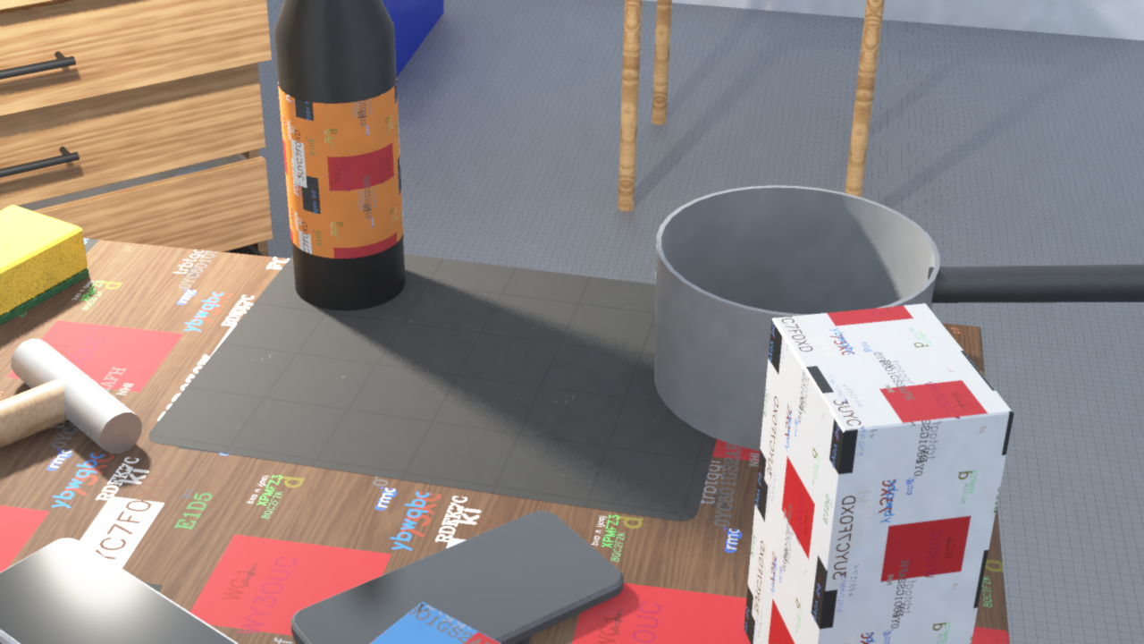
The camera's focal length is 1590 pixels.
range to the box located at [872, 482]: 65 cm
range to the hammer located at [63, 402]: 94 cm
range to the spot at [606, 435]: 95 cm
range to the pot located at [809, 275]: 106 cm
